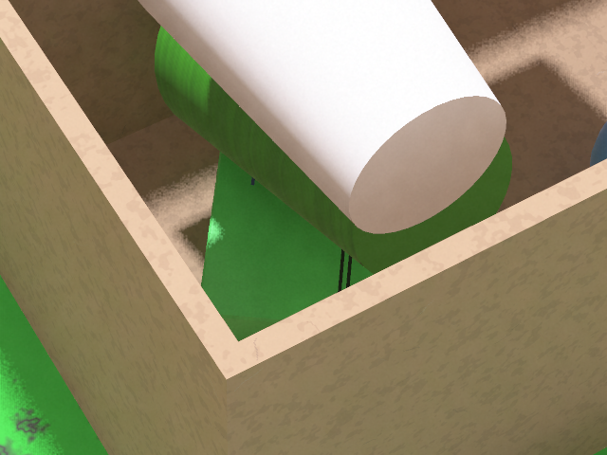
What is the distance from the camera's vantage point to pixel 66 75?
614 millimetres

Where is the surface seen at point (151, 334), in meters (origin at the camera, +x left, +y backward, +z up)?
(0.039, -0.457, -0.027)

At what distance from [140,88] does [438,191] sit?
0.615 feet

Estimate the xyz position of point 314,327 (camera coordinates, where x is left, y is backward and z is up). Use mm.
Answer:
(-3, -418, -23)

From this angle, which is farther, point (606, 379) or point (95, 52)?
point (95, 52)

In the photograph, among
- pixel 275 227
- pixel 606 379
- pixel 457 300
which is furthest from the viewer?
pixel 275 227

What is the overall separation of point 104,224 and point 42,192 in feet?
0.19

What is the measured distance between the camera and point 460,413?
50.2cm

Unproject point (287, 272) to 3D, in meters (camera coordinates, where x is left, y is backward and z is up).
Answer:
(0.005, -0.594, -0.015)

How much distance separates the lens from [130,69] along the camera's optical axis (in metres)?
0.63

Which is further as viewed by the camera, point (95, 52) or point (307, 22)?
point (95, 52)

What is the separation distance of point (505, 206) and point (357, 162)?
19.8 cm

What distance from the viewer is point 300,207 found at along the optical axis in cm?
54.7

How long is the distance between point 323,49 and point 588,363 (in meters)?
0.13

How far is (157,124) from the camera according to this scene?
662mm

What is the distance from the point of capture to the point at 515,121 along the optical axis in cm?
66.8

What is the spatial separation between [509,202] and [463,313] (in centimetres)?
19.9

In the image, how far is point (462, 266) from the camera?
17.01 inches

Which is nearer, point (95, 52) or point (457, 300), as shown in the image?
point (457, 300)

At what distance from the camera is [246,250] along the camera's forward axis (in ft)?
1.96

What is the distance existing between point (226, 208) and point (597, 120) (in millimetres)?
153

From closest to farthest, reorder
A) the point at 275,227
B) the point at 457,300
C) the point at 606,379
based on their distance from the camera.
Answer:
the point at 457,300 < the point at 606,379 < the point at 275,227

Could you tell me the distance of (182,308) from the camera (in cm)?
42.0
